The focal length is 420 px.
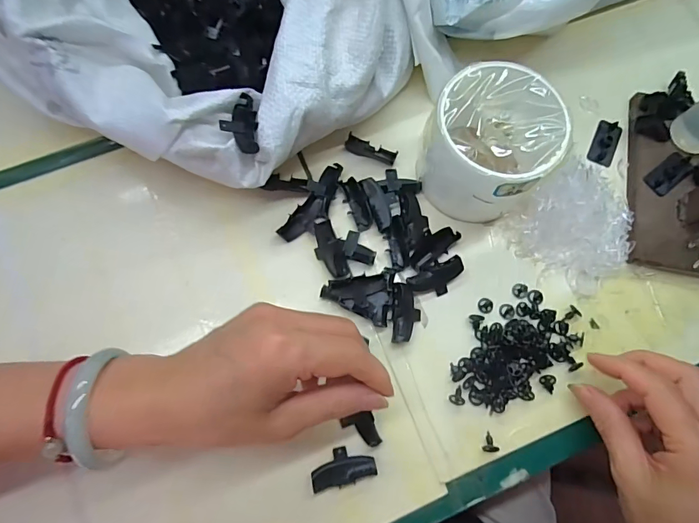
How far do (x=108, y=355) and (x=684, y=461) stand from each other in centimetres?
30.5

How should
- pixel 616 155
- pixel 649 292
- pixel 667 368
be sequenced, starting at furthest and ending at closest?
1. pixel 616 155
2. pixel 649 292
3. pixel 667 368

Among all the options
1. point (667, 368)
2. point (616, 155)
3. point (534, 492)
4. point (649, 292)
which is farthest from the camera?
point (534, 492)

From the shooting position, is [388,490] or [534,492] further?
[534,492]

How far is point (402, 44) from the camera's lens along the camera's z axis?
0.298 metres

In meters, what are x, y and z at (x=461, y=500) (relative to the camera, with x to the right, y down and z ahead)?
(0.072, 0.155, 0.269)

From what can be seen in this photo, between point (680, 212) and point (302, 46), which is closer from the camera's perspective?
point (302, 46)

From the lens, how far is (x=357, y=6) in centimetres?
27.8

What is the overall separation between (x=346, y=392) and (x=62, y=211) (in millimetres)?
256

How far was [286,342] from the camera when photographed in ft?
0.627

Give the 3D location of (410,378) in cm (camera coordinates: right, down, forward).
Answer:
(4.2, 8.1, 28.6)

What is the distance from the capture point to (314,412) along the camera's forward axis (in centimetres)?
21.5

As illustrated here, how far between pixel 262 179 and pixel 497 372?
0.675 feet

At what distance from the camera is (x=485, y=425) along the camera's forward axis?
0.279 m

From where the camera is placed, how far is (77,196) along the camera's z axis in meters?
0.317

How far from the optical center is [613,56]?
367 mm

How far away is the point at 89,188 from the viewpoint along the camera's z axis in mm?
315

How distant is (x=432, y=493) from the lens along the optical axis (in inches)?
10.57

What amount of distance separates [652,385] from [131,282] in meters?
0.341

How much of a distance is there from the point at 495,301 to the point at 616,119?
19.2 centimetres

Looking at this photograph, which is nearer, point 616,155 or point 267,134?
point 267,134

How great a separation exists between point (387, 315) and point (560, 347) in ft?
0.408

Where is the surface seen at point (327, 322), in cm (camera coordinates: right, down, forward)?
(-1.2, 3.3, 22.2)
